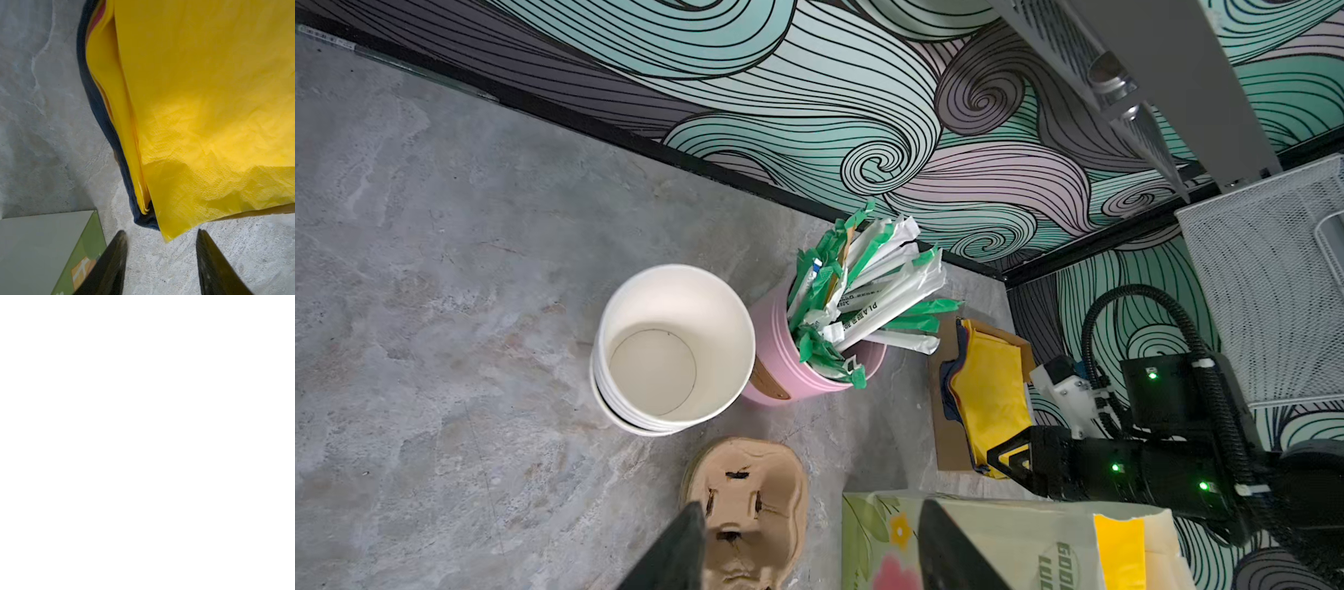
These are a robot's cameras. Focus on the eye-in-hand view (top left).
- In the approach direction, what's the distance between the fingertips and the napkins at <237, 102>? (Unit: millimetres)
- 51 mm more.
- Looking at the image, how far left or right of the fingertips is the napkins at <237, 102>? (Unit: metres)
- 0.054 m to the right, approximately.
